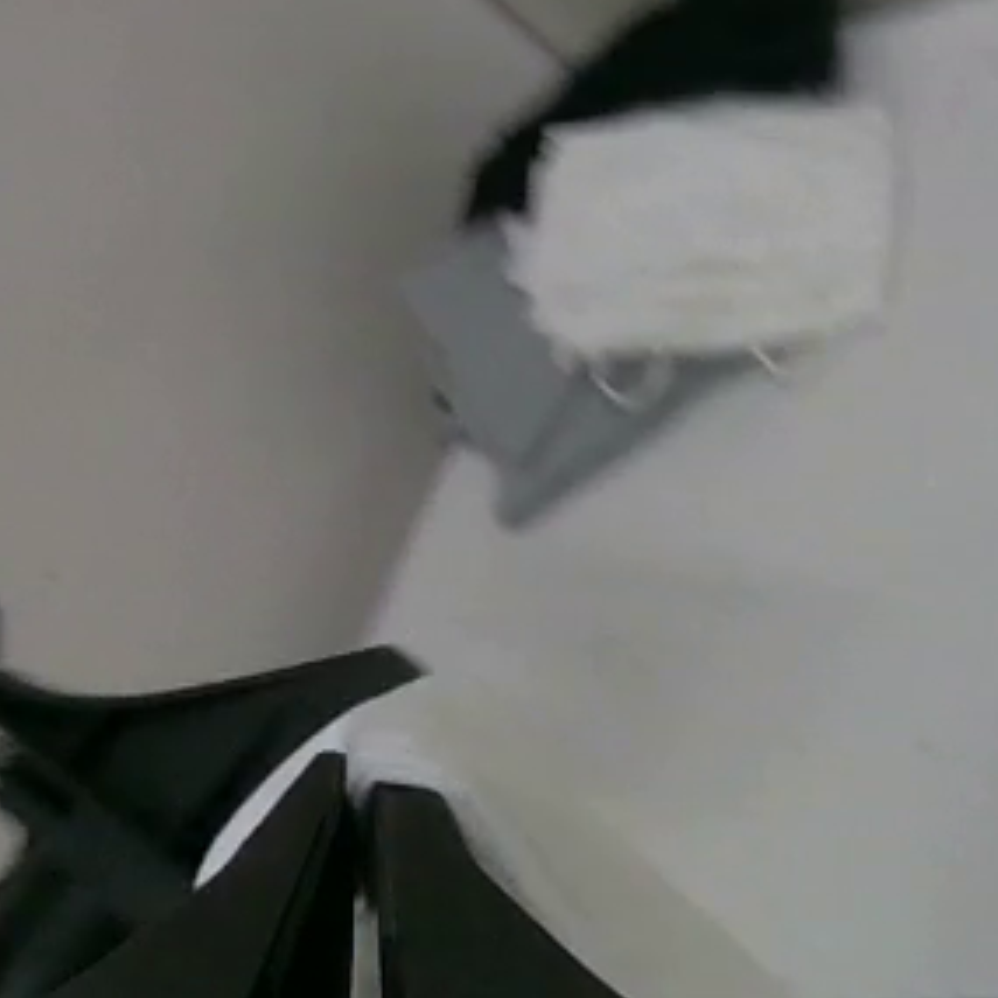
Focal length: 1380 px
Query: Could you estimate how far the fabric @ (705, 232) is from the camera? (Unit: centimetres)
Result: 65
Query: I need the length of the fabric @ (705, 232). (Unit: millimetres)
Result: 185
